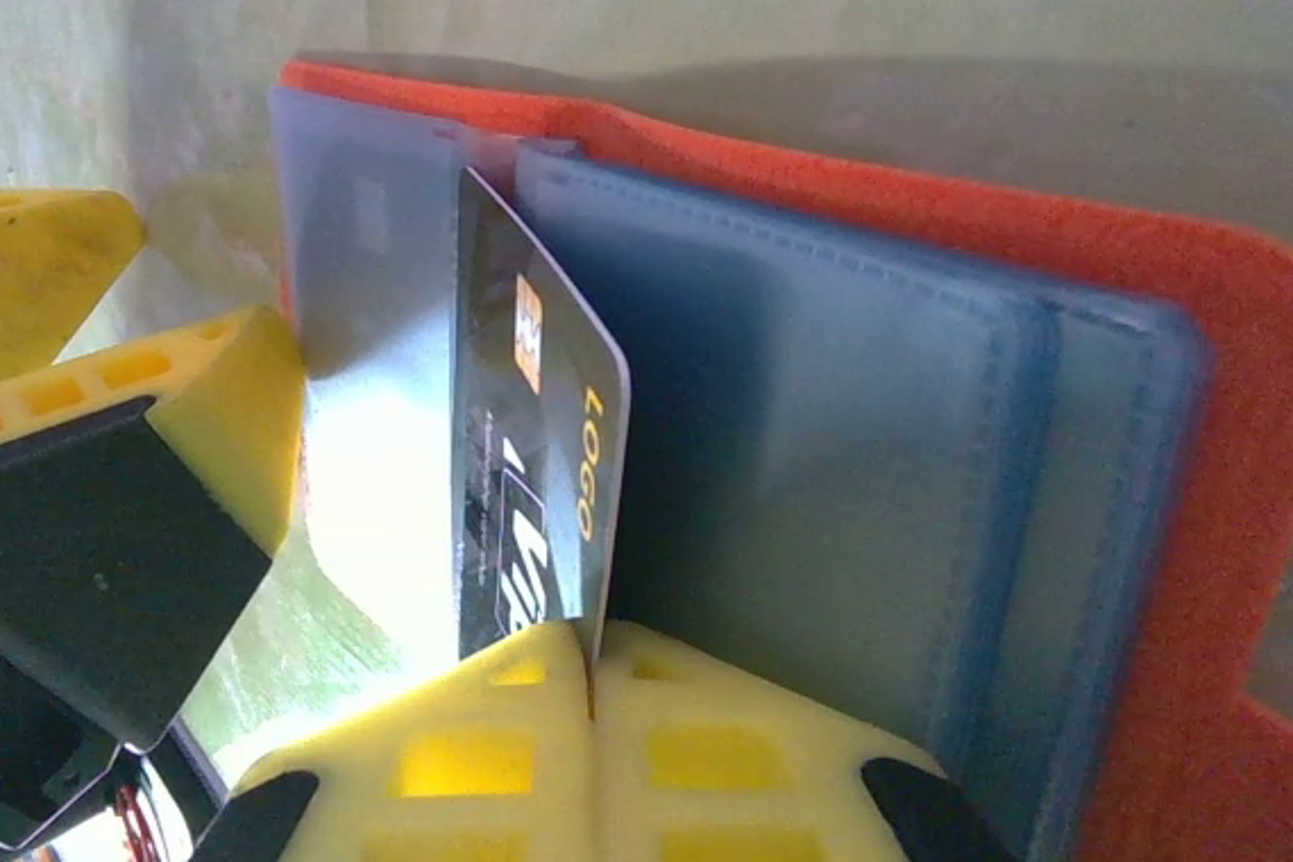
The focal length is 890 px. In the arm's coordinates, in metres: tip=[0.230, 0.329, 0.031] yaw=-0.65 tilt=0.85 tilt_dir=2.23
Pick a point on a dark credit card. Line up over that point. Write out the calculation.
Dark credit card: at (538, 400)
Where the gripper would land: (667, 624)
Error right in the image ≈ -0.014 m
Error up in the image ≈ 0.026 m
Image right, in the arm's axes = (cos(yaw), sin(yaw)) = (cos(-0.65), sin(-0.65)) = (0.796, -0.605)
Image up, in the arm's axes = (-sin(yaw), cos(yaw)) = (0.605, 0.796)
Move = error right * image right + error up * image up = -0.014 * (0.796, -0.605) + 0.026 * (0.605, 0.796) = (0.005, 0.029) m
New position = tip + move = (0.230, 0.329) + (0.005, 0.029) = (0.235, 0.358) m
Length of the move = sqrt(0.005^2 + 0.029^2) = 0.029 m
Already lined up (within 0.02 m)? 0.029 >= 0.02, so no
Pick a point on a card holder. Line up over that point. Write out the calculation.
Card holder: at (835, 425)
Where the gripper would land: (667, 624)
Error right in the image ≈ 0.020 m
Error up in the image ≈ 0.029 m
Image right, in the arm's axes = (cos(yaw), sin(yaw)) = (cos(-0.65), sin(-0.65)) = (0.796, -0.605)
Image up, in the arm's axes = (-sin(yaw), cos(yaw)) = (0.605, 0.796)
Move = error right * image right + error up * image up = 0.020 * (0.796, -0.605) + 0.029 * (0.605, 0.796) = (0.033, 0.011) m
New position = tip + move = (0.230, 0.329) + (0.033, 0.011) = (0.263, 0.340) m
Length of the move = sqrt(0.033^2 + 0.011^2) = 0.035 m
Already lined up (within 0.02 m)? 0.035 >= 0.02, so no
